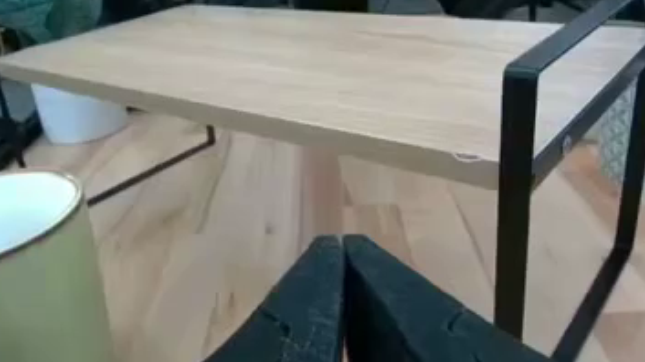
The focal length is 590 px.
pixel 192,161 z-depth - 24 inches
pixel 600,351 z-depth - 14 inches
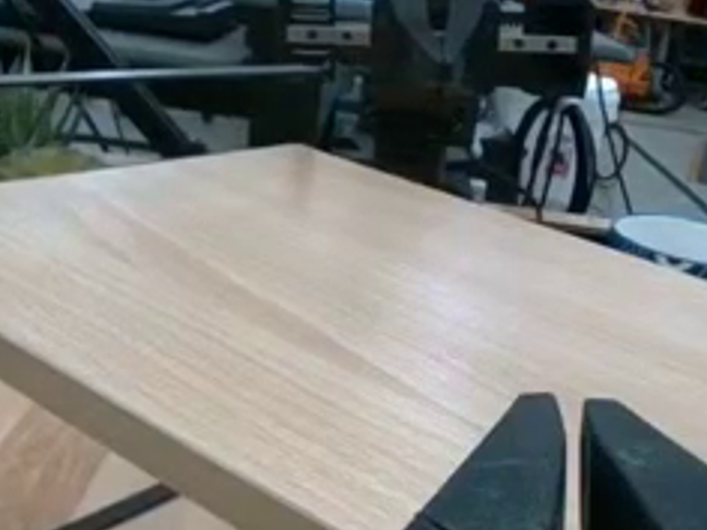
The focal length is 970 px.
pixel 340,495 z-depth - 7 inches
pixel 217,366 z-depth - 9 inches
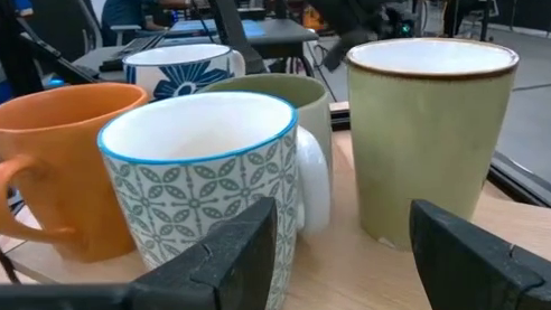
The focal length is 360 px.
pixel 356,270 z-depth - 9 inches
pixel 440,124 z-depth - 7 inches
